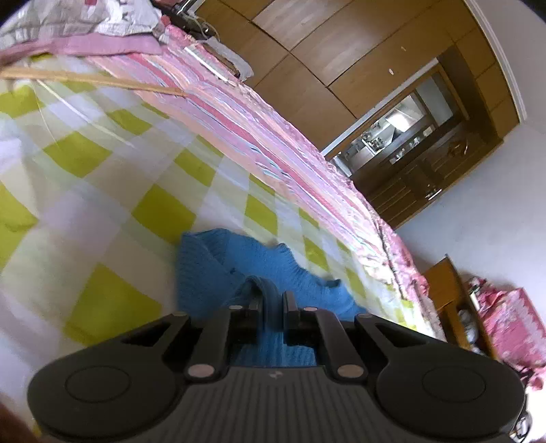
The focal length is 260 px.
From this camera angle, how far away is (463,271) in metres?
1.745

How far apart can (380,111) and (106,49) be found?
106.07 inches

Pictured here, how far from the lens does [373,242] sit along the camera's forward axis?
77.5cm

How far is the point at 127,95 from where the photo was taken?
29.7 centimetres

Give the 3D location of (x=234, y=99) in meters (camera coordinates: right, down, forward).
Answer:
(-0.118, -0.403, 0.664)

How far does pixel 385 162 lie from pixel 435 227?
1.694 m

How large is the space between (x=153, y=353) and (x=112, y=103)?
338mm

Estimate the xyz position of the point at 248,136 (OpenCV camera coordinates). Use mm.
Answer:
(-61, -227, 545)

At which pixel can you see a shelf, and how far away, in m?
(454, 300), 1.337 m

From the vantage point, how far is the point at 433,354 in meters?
0.060

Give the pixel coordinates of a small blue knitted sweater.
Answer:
(218,269)

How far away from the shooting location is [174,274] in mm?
189

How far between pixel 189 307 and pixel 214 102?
21.03 inches

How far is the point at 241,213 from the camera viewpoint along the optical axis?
0.317 m

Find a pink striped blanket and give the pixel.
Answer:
(273,136)

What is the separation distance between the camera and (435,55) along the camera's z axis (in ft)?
4.831

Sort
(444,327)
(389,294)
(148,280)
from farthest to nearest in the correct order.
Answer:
(444,327) → (389,294) → (148,280)

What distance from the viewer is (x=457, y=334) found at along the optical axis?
117.3 centimetres

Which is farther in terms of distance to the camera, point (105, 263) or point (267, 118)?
point (267, 118)

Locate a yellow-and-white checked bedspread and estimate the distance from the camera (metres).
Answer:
[102, 190], 0.174 metres

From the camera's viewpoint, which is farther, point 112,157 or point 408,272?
point 408,272
